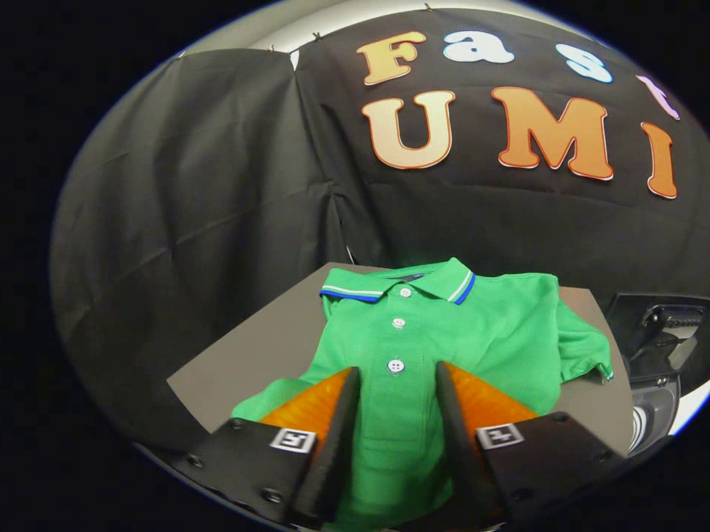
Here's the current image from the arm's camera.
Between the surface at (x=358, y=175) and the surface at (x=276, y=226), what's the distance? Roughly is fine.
40 cm.
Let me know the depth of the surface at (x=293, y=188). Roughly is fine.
89 cm.
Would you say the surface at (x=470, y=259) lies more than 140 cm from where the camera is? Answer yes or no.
No.
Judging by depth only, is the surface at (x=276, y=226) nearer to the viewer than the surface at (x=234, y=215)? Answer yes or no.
No.
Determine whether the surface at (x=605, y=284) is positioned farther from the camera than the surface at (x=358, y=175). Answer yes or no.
No.
